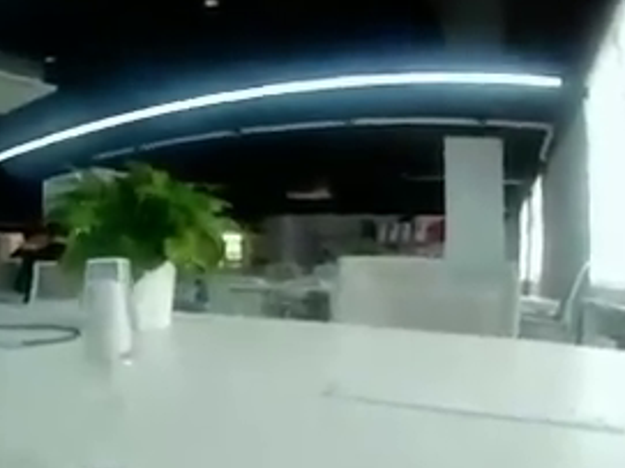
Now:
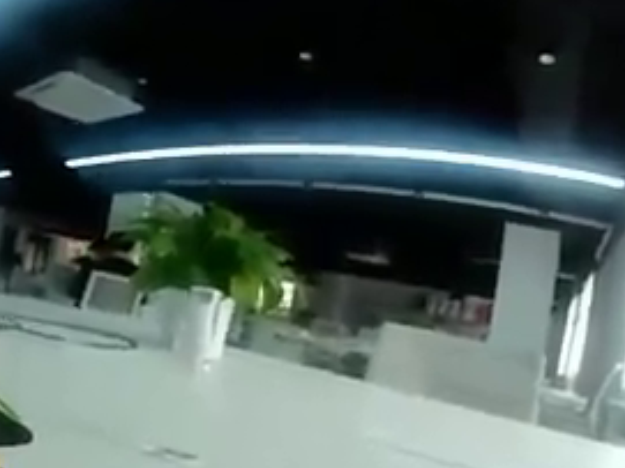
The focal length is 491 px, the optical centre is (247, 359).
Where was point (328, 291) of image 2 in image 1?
[275, 234]
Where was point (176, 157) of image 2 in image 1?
[99, 130]
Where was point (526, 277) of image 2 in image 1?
[474, 189]
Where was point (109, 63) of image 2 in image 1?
[13, 49]
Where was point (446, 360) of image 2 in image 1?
[411, 286]
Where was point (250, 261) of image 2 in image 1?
[183, 218]
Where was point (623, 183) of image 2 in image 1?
[559, 81]
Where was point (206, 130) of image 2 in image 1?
[124, 97]
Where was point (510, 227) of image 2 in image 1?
[450, 141]
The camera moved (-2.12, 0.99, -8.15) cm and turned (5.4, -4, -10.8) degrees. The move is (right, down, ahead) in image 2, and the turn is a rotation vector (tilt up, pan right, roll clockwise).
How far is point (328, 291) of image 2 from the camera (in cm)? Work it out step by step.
Match in image 1: (275, 234)
Lens distortion: small
With the camera's turn undone = (275, 234) rotated by (-5.4, 4, 10.8) degrees = (327, 292)
Shift in x = 327 - 328 = -1 px, too small to triangulate
Depth by eye ≈ 503.3 cm
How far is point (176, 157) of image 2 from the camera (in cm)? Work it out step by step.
Match in image 1: (99, 130)
Lens distortion: too large to triangulate
Depth by eye ≈ 460.5 cm
